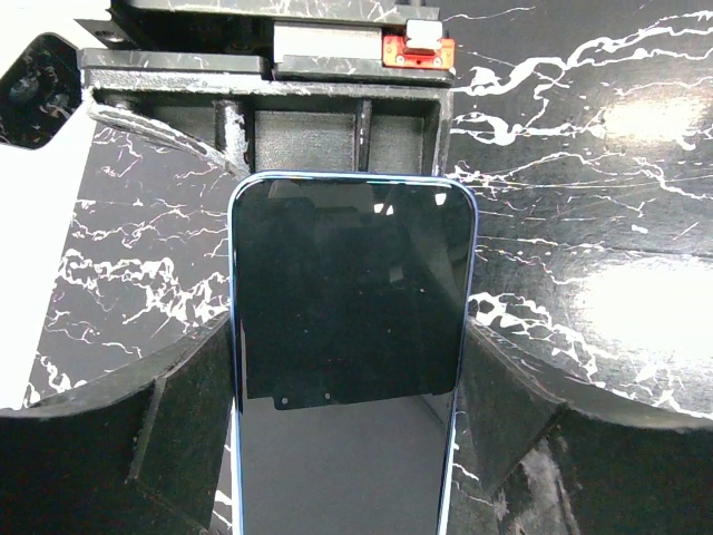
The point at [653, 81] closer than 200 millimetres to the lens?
No.
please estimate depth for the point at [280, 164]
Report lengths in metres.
0.133 metres.
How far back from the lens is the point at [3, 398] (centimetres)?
51.1 centimetres.
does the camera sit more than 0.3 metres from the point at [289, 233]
No.
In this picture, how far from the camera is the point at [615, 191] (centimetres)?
26.6 centimetres.
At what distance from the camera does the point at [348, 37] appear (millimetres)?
114 millimetres.
